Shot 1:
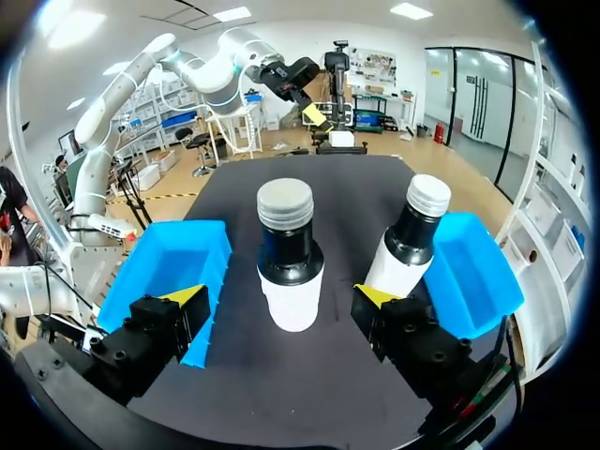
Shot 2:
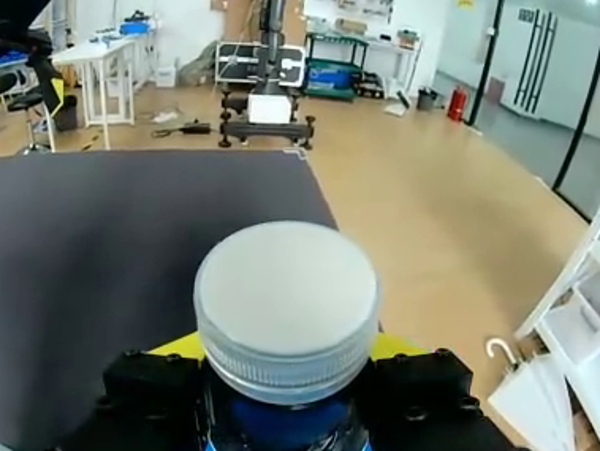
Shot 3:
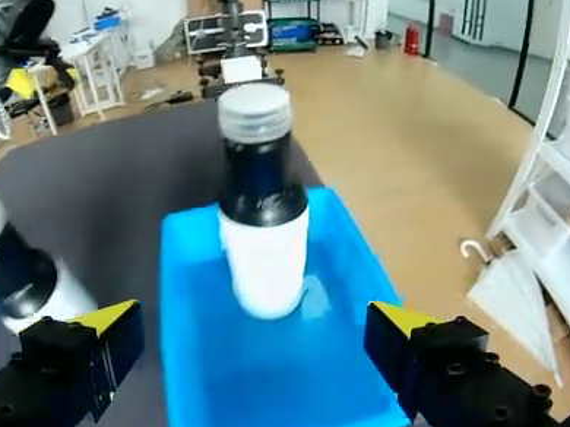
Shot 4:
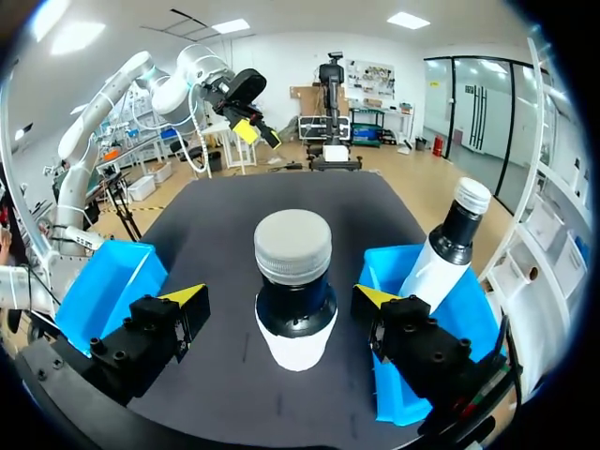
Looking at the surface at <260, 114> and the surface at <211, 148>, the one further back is the surface at <211, 148>.
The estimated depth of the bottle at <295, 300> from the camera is 10.3cm.
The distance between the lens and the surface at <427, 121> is 346.2cm.
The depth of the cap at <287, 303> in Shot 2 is 6.3cm.
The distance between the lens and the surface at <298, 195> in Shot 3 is 20.3cm.
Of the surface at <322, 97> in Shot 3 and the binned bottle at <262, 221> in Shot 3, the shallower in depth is the binned bottle at <262, 221> in Shot 3.
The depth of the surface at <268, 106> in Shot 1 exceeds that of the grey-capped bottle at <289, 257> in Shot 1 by 345.5cm.
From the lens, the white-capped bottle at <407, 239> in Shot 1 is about 15.6cm away.
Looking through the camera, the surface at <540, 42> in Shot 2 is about 253.6cm away.
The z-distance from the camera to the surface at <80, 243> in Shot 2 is 33.6cm.
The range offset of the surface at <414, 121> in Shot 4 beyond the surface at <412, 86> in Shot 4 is 52.0cm.
